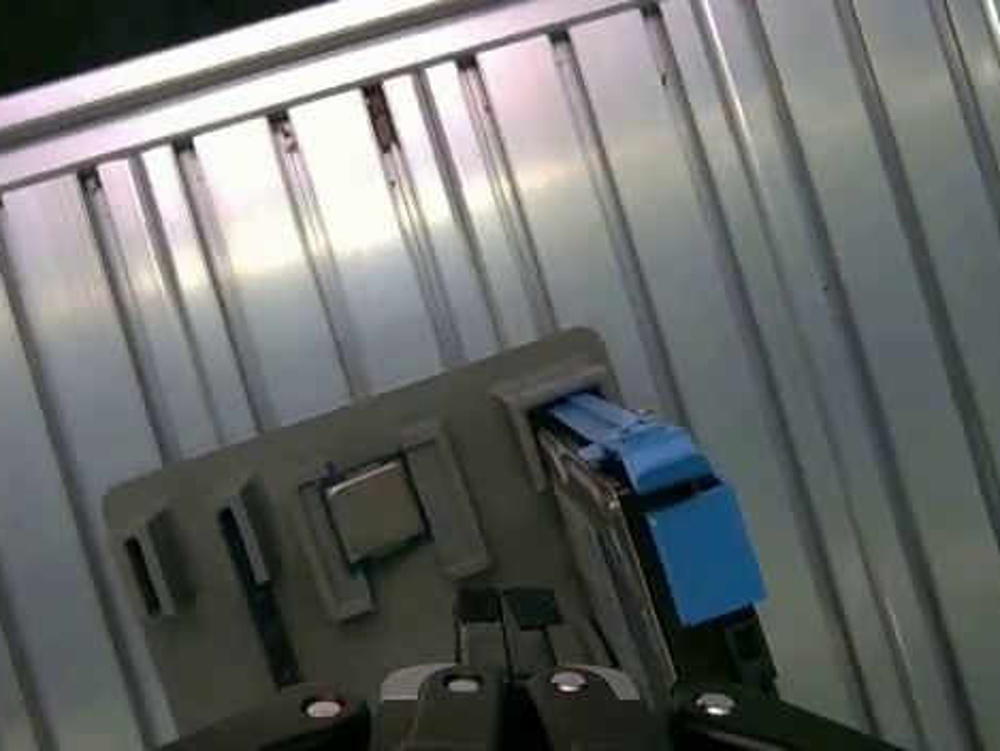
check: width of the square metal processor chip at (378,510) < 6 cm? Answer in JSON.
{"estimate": true}
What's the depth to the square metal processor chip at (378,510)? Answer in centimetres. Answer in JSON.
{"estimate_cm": 32.4}
